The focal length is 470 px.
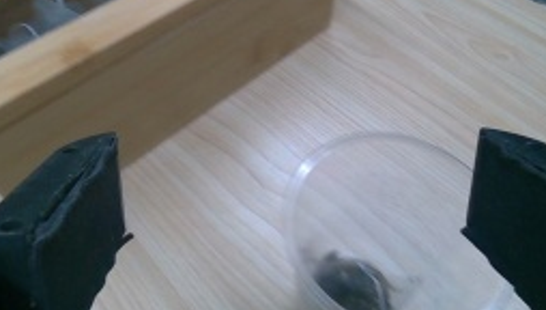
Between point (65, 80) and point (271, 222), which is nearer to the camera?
point (65, 80)

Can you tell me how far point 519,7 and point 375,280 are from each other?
0.262 metres

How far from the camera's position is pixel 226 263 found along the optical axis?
0.769 ft

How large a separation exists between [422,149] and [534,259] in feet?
0.298

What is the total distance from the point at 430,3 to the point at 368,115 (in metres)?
0.123

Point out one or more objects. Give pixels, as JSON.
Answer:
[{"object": "cup", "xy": [388, 242]}]

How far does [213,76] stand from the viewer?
0.264 metres

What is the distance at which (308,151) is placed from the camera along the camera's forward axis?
27.3cm

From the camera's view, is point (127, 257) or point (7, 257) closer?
point (7, 257)

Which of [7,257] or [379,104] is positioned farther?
[379,104]

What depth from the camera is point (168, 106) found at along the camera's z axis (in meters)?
0.252

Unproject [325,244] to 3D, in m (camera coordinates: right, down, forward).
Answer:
(0.022, 0.037, 0.202)

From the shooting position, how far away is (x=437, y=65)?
1.031ft

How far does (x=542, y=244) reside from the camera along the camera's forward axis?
7.9 centimetres

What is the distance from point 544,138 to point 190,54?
8.52 inches

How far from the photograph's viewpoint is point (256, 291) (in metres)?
0.228

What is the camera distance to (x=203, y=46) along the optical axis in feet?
0.786

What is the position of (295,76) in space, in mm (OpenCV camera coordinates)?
(14, -51, 303)
